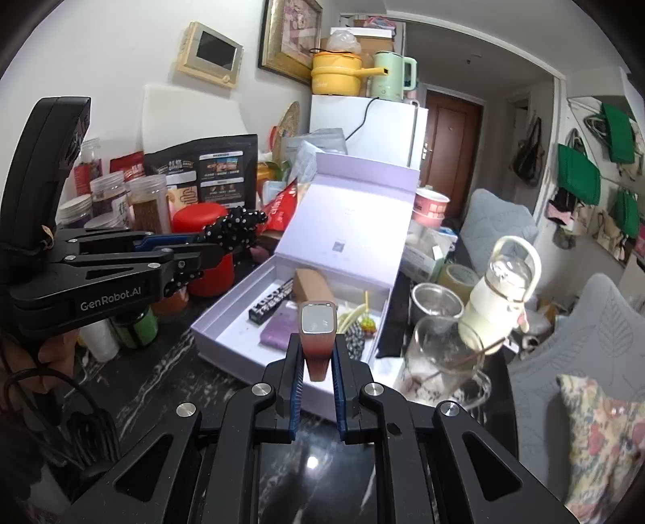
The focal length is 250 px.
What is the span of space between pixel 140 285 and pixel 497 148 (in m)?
3.516

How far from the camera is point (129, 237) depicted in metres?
0.145

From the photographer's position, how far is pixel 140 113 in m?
0.331

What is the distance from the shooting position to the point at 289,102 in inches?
34.38

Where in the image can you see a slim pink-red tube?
[319, 339]

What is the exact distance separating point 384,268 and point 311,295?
135 millimetres

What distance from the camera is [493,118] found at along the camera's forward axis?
2199 mm

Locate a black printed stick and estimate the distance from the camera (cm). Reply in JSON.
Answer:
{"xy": [270, 304], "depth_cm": 38.4}

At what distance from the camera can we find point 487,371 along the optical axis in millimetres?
310

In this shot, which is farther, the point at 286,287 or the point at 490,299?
the point at 286,287

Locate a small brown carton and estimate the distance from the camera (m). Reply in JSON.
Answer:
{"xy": [313, 286], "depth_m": 0.378}

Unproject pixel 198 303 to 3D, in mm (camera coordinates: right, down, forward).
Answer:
(-210, 50, 401)

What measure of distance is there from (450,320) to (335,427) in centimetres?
18.0

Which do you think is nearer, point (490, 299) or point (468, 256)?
point (490, 299)

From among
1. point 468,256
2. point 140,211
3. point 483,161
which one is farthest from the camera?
point 483,161

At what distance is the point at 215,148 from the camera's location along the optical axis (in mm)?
400

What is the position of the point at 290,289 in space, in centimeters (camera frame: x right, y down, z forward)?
(-4.6, 2.5, 42.1)

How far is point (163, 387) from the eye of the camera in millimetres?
256

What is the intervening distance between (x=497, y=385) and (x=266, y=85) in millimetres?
1053

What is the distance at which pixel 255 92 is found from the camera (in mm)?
651

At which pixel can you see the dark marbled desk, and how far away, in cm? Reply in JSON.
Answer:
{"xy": [161, 375], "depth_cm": 27.1}
